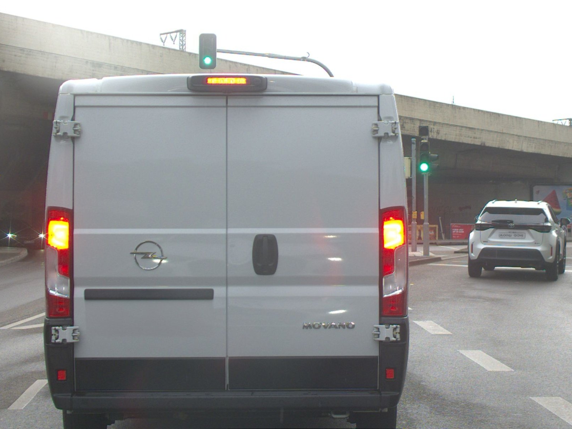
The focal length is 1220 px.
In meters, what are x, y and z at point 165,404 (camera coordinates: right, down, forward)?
(-0.65, 1.02, 6.61)

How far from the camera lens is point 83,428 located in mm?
7008

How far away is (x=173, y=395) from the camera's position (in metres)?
6.65

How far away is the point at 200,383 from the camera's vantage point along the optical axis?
21.7 feet

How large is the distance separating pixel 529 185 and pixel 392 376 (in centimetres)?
6675

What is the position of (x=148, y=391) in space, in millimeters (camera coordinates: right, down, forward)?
(-738, 945, 6592)

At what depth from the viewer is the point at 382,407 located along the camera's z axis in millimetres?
6607

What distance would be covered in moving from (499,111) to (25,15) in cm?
2943

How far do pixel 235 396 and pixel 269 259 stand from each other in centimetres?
77

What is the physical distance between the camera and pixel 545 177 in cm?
7177

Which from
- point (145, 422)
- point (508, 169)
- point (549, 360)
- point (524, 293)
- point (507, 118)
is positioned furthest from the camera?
point (508, 169)

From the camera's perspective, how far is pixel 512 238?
2362cm

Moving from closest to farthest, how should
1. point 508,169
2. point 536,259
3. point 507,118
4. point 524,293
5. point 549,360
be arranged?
point 549,360
point 524,293
point 536,259
point 507,118
point 508,169

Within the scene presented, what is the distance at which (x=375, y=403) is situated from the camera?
6634mm

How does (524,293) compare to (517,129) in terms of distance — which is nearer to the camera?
(524,293)

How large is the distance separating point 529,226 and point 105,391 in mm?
17808

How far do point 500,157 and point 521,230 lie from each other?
43002 millimetres

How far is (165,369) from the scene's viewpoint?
662 centimetres

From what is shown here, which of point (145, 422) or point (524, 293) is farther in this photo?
point (524, 293)

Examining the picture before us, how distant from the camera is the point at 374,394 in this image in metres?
6.64

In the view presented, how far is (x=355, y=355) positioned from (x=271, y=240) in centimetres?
78

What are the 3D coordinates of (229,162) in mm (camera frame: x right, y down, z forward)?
(-310, -285, 6684)

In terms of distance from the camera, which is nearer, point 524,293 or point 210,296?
point 210,296
